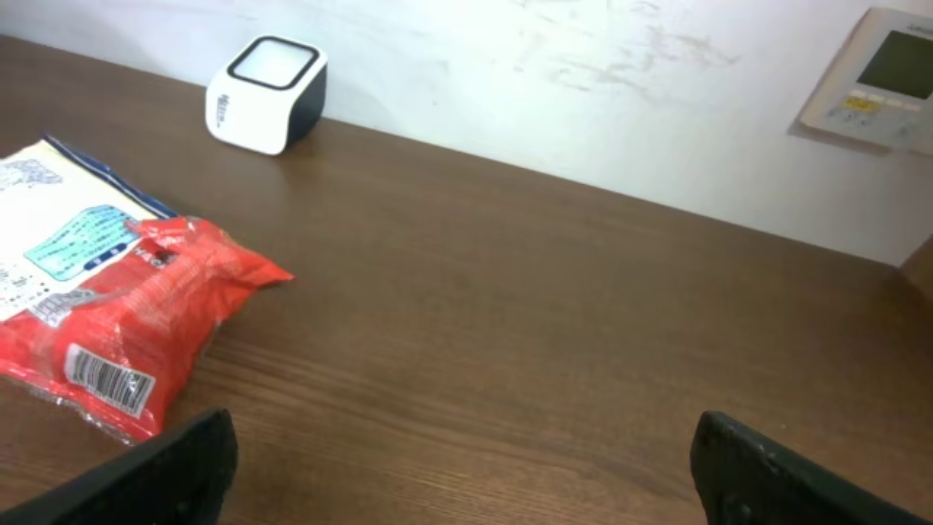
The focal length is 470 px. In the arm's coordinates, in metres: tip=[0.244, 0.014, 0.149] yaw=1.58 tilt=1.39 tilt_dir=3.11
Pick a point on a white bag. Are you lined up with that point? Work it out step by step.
White bag: at (60, 232)
Going straight down, the gripper lands: below the picture
Error right in the picture ≈ -0.230 m
Error up in the picture ≈ 0.190 m
Picture right, in the arm's axes = (cos(yaw), sin(yaw)) = (cos(1.58), sin(1.58)) = (-0.009, 1.000)
Picture up, in the arm's axes = (-sin(yaw), cos(yaw)) = (-1.000, -0.009)
Move = error right × picture right + error up × picture up = -0.230 × (-0.009, 1.000) + 0.190 × (-1.000, -0.009) = (-0.188, -0.232) m
Target = tip + move = (0.244, 0.014) + (-0.188, -0.232) = (0.056, -0.218) m
Distance to move = √((-0.188)² + (-0.232)²) = 0.299 m
Lined up (within 0.02 m)? 0.299 ≥ 0.02, so no
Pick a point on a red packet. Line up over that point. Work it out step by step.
Red packet: at (131, 328)
Going straight down, the gripper lands: below the picture
Error right in the picture ≈ -0.142 m
Error up in the picture ≈ 0.110 m
Picture right, in the arm's axes = (cos(yaw), sin(yaw)) = (cos(1.58), sin(1.58)) = (-0.009, 1.000)
Picture up, in the arm's axes = (-sin(yaw), cos(yaw)) = (-1.000, -0.009)
Move = error right × picture right + error up × picture up = -0.142 × (-0.009, 1.000) + 0.110 × (-1.000, -0.009) = (-0.109, -0.143) m
Target = tip + move = (0.244, 0.014) + (-0.109, -0.143) = (0.135, -0.129) m
Distance to move = √((-0.109)² + (-0.143)²) = 0.180 m
Already lined up (within 0.02 m)? 0.180 ≥ 0.02, so no
